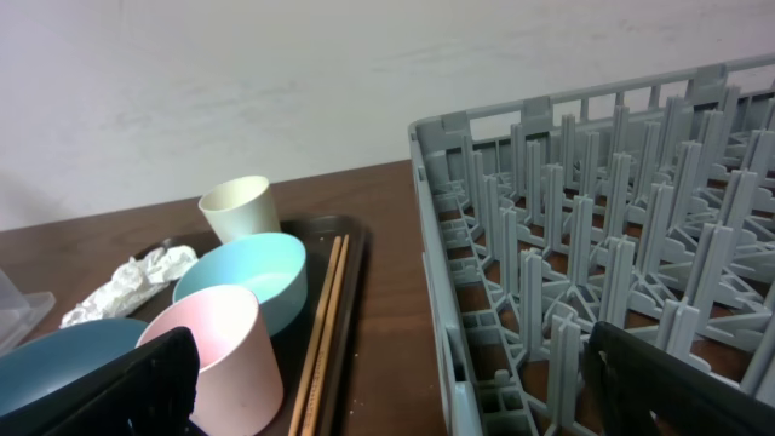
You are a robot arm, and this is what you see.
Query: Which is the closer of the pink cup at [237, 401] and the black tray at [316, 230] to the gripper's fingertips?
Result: pink cup
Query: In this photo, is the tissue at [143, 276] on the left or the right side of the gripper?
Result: left
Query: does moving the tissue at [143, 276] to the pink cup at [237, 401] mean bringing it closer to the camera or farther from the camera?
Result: closer
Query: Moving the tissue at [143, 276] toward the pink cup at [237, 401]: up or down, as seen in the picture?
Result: down
